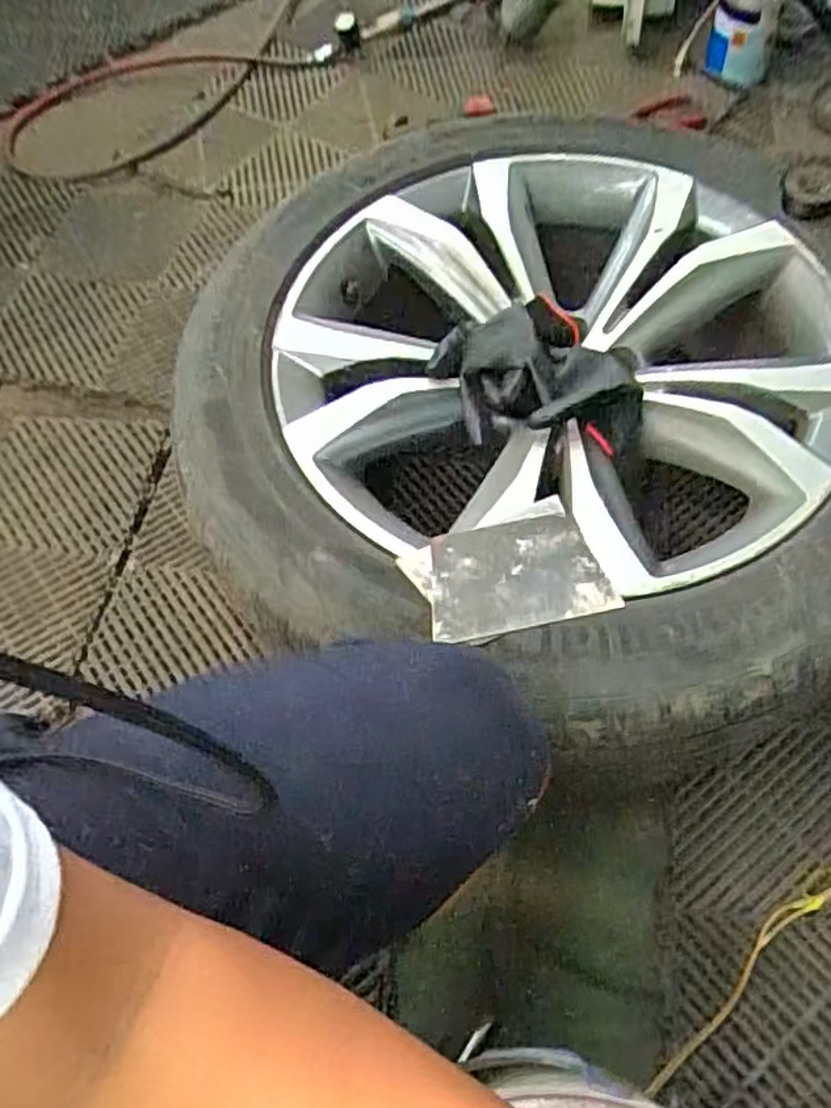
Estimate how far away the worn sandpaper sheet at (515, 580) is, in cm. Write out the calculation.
Opposite edges: (432, 633), (612, 587)
Physical size ≈ 14.6 cm
Size in pixels = √((612 − 432)² + (633 − 587)²) = 186 px
Focal length ≈ 770 px
Depth = focal length × physical size ÷ size in pixels = 770 × 14.6 ÷ 186 = 60.4 cm
